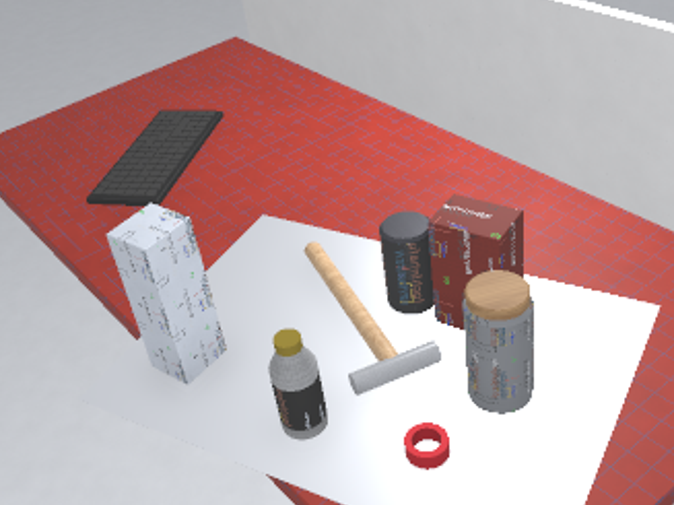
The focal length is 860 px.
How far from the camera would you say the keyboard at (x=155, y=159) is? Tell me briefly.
The camera is 149.0 cm from the keyboard at (x=155, y=159).
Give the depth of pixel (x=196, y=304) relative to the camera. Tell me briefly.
103.2 cm from the camera.
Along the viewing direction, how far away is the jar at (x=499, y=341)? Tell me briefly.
Depth: 89.0 cm.
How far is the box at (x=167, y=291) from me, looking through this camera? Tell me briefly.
That's 98.6 cm.
